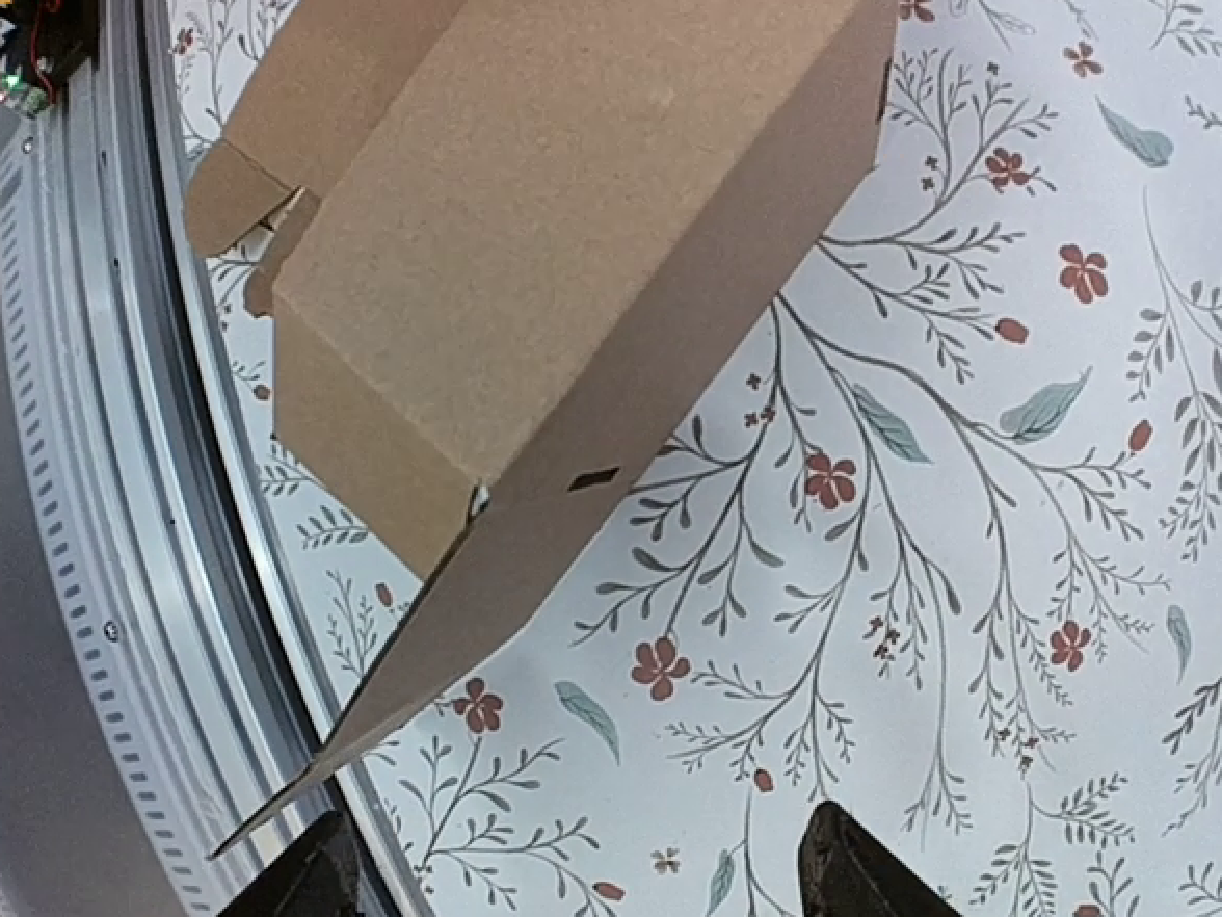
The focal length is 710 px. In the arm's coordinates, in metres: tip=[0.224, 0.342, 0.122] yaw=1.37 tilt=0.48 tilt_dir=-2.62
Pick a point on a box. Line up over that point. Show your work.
Box: pixel (568, 217)
Spot straight below the gripper: (703, 636)
Error right in the picture: about -0.003 m
Error up in the picture: about 0.090 m
Picture right, in the arm's axes = (cos(yaw), sin(yaw)) = (cos(1.37), sin(1.37)) = (0.199, 0.980)
Picture up, in the arm's axes = (-sin(yaw), cos(yaw)) = (-0.980, 0.199)
Move = error right * picture right + error up * picture up = -0.003 * (0.199, 0.980) + 0.090 * (-0.980, 0.199) = (-0.089, 0.015) m
Goal = tip + move = (0.224, 0.342) + (-0.089, 0.015) = (0.135, 0.357) m
Distance to move = sqrt((-0.089)^2 + 0.015^2) = 0.090 m
Lined up before the move (within 0.02 m)? 0.090 >= 0.02, so no
